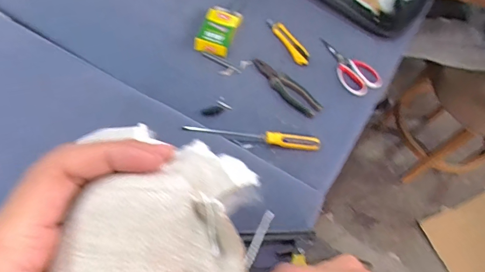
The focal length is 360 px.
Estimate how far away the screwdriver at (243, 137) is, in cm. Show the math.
Edges: (181, 126), (321, 145)
Real size parallel to the image plane ≈ 28.7 cm
Size in pixels = √((321 − 181)² + (145 − 126)²) = 141 px
Depth = focal length × real size ÷ size in pixels = 360 × 28.7 ÷ 141 = 73.3 cm
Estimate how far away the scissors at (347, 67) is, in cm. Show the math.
Edges: (320, 39), (381, 86)
Real size parallel to the image plane ≈ 19.3 cm
Size in pixels = √((381 − 320)² + (86 − 39)²) = 77 px
Depth = focal length × real size ÷ size in pixels = 360 × 19.3 ÷ 77 = 90.2 cm
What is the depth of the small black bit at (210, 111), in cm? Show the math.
Edges: (201, 114), (223, 108)
Real size parallel to the image plane ≈ 4.9 cm
Size in pixels = √((223 − 201)² + (114 − 108)²) = 23 px
Depth = focal length × real size ÷ size in pixels = 360 × 4.9 ÷ 23 = 76.7 cm
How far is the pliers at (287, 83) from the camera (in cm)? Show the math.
Edges: (252, 59), (317, 111)
Real size parallel to the image plane ≈ 19.4 cm
Size in pixels = √((317 − 252)² + (111 − 59)²) = 83 px
Depth = focal length × real size ÷ size in pixels = 360 × 19.4 ÷ 83 = 84.1 cm
